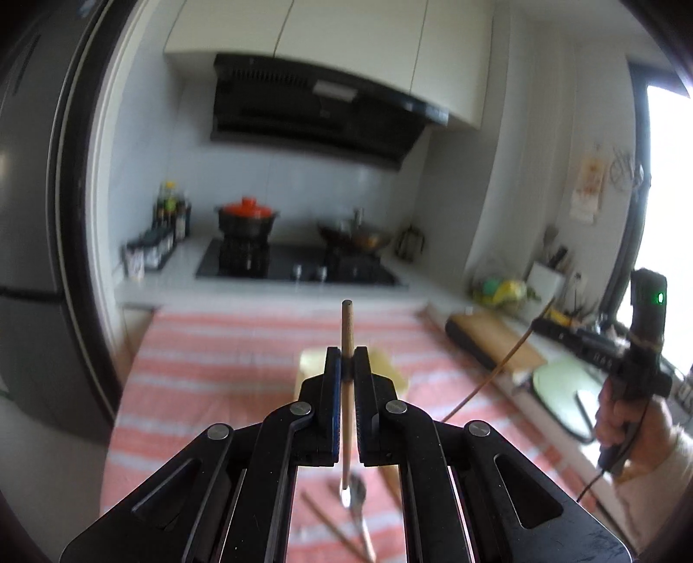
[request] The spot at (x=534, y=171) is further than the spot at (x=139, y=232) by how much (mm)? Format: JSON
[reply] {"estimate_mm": 132}
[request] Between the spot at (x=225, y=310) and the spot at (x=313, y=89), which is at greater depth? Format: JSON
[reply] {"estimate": "spot at (x=313, y=89)"}
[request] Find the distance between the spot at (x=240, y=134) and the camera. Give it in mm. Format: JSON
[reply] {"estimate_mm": 886}
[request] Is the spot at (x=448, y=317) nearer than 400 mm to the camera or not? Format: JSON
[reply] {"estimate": false}
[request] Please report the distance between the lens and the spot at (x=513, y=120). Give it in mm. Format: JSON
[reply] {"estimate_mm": 796}
